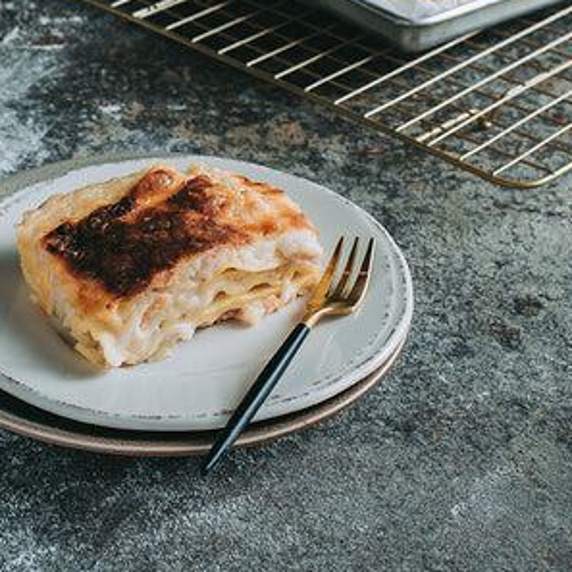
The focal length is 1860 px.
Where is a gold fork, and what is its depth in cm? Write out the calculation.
Location: (316, 309)
Endpoints: (203, 472), (372, 239)
Apparent size = √((372 - 203)² + (472 - 239)²) = 288 px
Physical size ≈ 11.9 cm
Depth = focal length · physical size / apparent size = 1860 · 11.9 / 288 = 76.9 cm
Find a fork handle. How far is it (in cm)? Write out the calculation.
Location: (257, 395)
Endpoints: (203, 472), (305, 324)
Apparent size = √((305 - 203)² + (472 - 324)²) = 180 px
Physical size ≈ 6.9 cm
Depth = focal length · physical size / apparent size = 1860 · 6.9 / 180 = 71.3 cm
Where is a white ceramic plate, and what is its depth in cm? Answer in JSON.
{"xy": [195, 363], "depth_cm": 74.7}
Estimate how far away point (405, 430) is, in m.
0.759
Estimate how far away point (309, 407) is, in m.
0.730
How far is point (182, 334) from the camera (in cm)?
75.3
